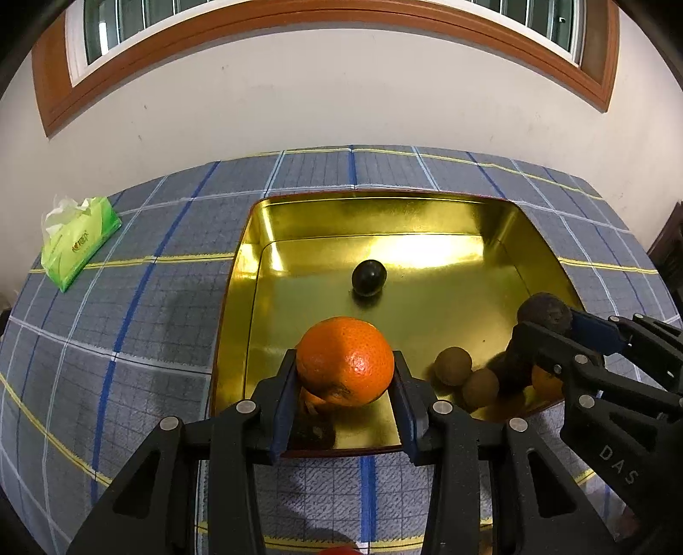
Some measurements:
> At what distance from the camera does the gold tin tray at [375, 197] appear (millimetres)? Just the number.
204
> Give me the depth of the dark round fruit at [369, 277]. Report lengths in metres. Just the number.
0.183
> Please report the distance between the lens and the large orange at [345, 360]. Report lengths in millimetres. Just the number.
91
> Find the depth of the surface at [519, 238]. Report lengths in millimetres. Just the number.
204
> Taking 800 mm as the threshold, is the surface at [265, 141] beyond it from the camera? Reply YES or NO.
NO
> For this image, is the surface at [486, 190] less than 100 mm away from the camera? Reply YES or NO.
NO
